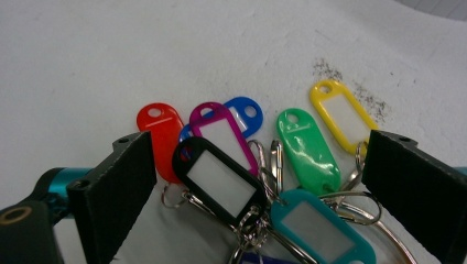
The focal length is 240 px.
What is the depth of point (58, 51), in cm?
15.3
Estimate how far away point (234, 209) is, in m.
0.102
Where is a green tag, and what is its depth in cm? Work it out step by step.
Location: (308, 154)
Edge pixels: (286, 110), (327, 192)
Size in the image = sqrt((327 - 286)^2 + (192 - 110)^2) = 92 px
Real size: about 4.5 cm
Depth = focal length * real size / size in the image = 240 * 4.5 / 92 = 11.7 cm
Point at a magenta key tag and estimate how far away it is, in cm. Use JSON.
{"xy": [216, 127], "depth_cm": 11.9}
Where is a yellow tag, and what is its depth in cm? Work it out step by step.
Location: (349, 122)
Edge pixels: (317, 83), (363, 140)
Size in the image = sqrt((363 - 317)^2 + (140 - 83)^2) = 73 px
Real size: about 4.0 cm
Depth = focal length * real size / size in the image = 240 * 4.0 / 73 = 13.2 cm
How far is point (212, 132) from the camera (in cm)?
11.8
